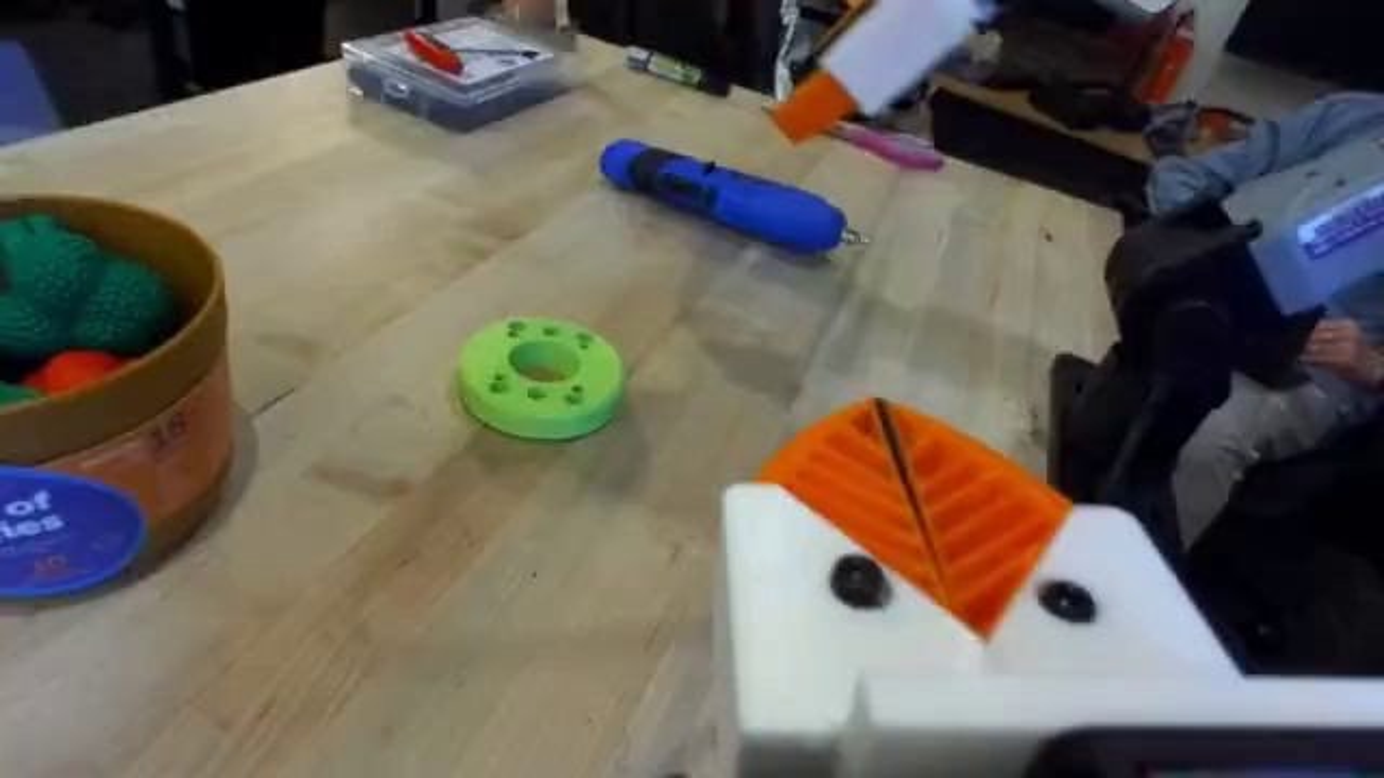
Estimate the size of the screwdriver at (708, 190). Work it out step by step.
Actual size ≈ 23.3 cm
Edge pixels: (602, 155), (862, 241)
Apparent size = √((862 - 602)² + (241 - 155)²) = 274 px
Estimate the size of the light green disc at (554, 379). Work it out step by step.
Actual size ≈ 8.6 cm
Edge pixels: (457, 379), (621, 379)
Apparent size = 621 - 457 = 164 px
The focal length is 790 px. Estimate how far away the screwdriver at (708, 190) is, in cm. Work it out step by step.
Depth = focal length × actual size / apparent size = 790 × 23.3 / 274 = 67.2 cm
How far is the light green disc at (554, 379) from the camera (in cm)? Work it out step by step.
Depth = focal length × actual size / apparent size = 790 × 8.6 / 164 = 41.4 cm
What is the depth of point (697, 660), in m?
0.32
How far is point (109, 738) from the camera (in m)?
0.26
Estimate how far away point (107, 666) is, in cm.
27.4
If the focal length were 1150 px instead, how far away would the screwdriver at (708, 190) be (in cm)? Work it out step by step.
Depth = focal length × actual size / apparent size = 1150 × 23.3 / 274 = 97.8 cm
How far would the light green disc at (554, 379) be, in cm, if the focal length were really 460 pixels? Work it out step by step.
Depth = focal length × actual size / apparent size = 460 × 8.6 / 164 = 24.1 cm
